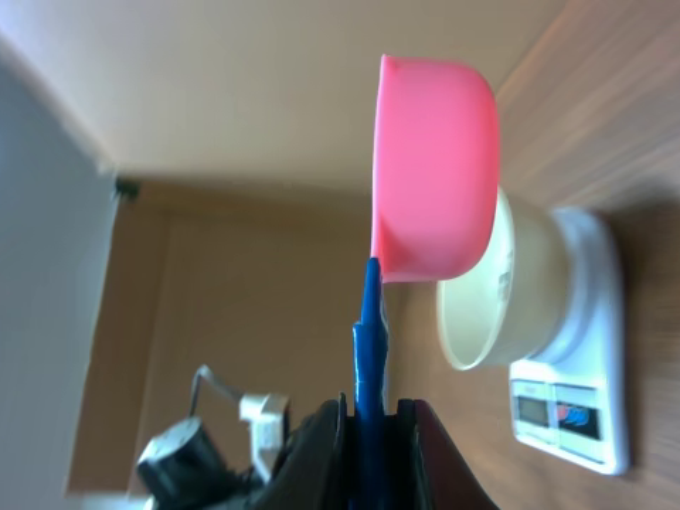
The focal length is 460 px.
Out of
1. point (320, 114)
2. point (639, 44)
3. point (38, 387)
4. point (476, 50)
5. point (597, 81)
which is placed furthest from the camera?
point (38, 387)

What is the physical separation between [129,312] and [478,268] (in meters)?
0.987

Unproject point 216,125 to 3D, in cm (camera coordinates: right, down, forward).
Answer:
(-23.9, -25.4, 92.0)

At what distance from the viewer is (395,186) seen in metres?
0.127

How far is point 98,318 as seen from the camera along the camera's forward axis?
1188 millimetres

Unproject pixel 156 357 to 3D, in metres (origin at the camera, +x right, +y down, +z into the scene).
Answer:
(-0.451, 0.255, 1.180)

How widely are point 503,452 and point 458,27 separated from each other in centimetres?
51.8

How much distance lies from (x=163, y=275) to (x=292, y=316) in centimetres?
34.5

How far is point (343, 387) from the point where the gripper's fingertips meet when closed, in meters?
1.088

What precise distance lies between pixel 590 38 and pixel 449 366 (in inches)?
19.91

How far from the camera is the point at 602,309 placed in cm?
33.6

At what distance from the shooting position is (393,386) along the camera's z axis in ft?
3.809

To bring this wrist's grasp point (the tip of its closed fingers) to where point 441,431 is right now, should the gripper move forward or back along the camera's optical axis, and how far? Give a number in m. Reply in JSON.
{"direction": "back", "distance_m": 0.019}

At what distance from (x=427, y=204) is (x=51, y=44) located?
81.9cm

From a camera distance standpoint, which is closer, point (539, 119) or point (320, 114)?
point (539, 119)

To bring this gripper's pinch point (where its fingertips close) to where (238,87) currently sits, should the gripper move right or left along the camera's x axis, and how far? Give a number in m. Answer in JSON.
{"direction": "left", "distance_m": 0.172}

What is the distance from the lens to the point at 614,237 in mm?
364

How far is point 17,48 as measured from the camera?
0.754m

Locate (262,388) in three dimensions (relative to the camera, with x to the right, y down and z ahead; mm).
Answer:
(-186, 330, 1152)

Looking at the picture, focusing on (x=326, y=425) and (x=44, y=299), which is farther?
(x=44, y=299)

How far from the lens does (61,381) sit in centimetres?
249.6

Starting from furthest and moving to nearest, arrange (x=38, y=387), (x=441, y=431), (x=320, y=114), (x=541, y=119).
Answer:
1. (x=38, y=387)
2. (x=320, y=114)
3. (x=541, y=119)
4. (x=441, y=431)

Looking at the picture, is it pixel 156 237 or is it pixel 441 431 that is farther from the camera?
pixel 156 237

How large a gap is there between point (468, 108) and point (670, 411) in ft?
0.926

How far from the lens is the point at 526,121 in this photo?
0.562 m

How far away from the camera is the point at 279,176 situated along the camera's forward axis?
1.129m

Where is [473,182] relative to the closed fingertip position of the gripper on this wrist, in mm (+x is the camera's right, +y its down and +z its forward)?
(30, -55, 31)
